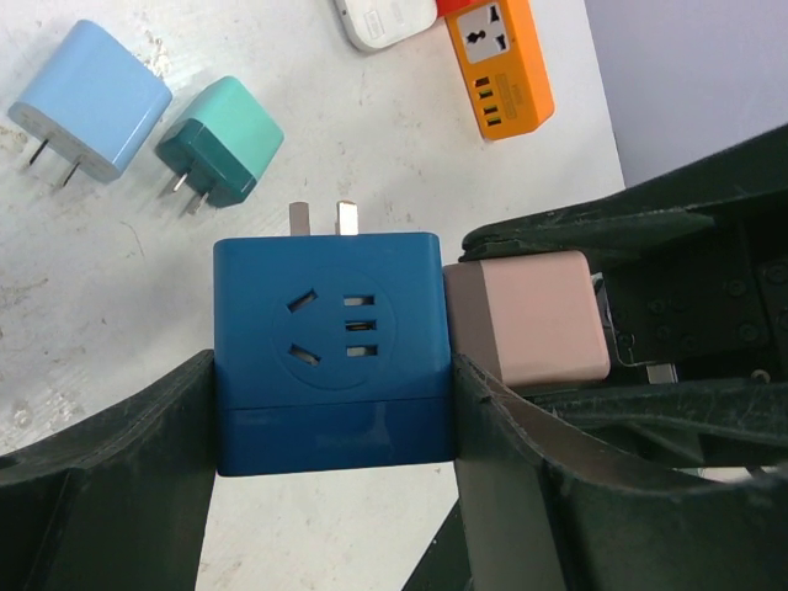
If the light blue plug at (91,104) were stacked directly on top of the teal plug at (218,147), which way would the light blue plug at (91,104) have to shift sideways in the image: left or right?
(a) left
(b) right
Answer:
(b) right
A lid slides in horizontally and hides the light blue plug at (91,104) only after hiding the teal plug at (218,147). From which side of the image does it enter: right or left?
(a) right
(b) left
Answer:
(a) right
If someone denied that the blue cubic plastic socket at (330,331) is nearer the camera than the light blue plug at (91,104), would they be wrong or right?
(a) right
(b) wrong
Answer:
(b) wrong
In a top-to-bottom list of what's in the photo, would the teal plug at (218,147) be placed ahead of the blue cubic plastic socket?
(a) no
(b) yes
Answer:
(b) yes
